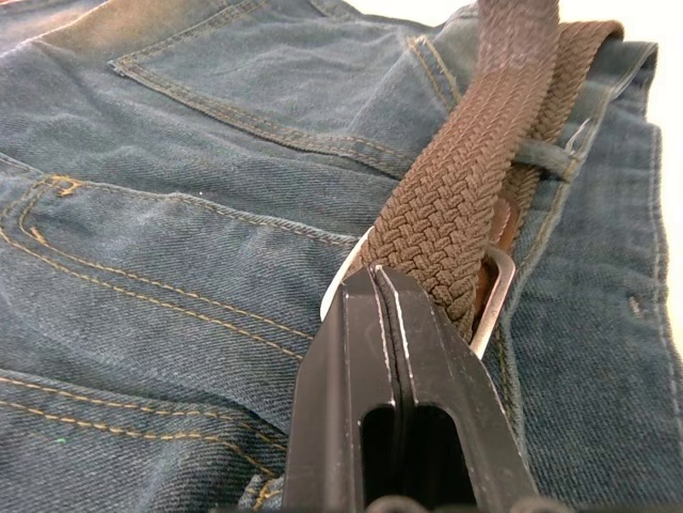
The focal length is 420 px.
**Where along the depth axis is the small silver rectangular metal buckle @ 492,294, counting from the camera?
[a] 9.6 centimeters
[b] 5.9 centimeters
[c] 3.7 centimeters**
a

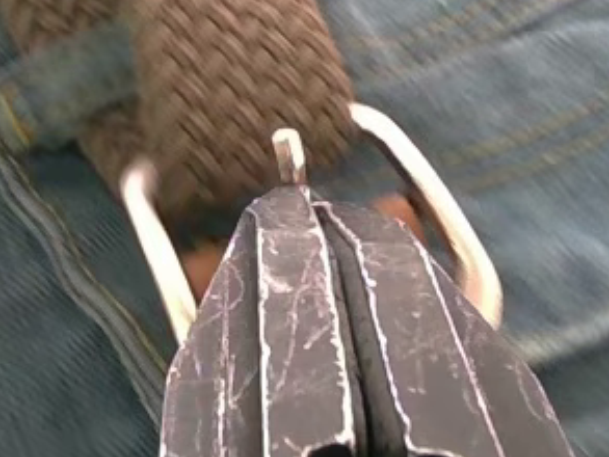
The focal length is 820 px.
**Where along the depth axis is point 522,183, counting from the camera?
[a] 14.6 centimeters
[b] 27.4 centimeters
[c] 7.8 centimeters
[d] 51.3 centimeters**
a

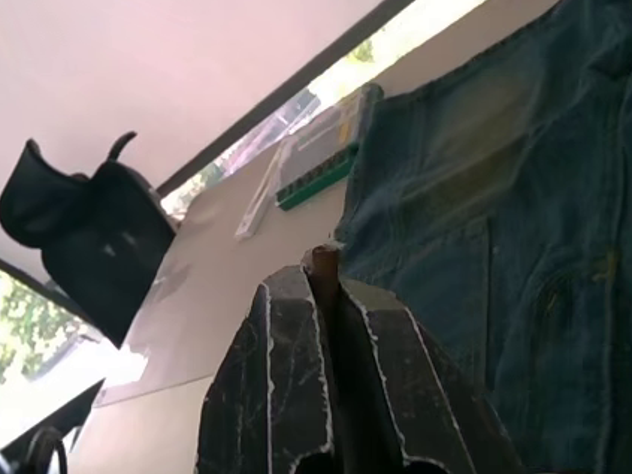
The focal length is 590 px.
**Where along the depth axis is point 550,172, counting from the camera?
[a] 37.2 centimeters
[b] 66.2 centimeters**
a

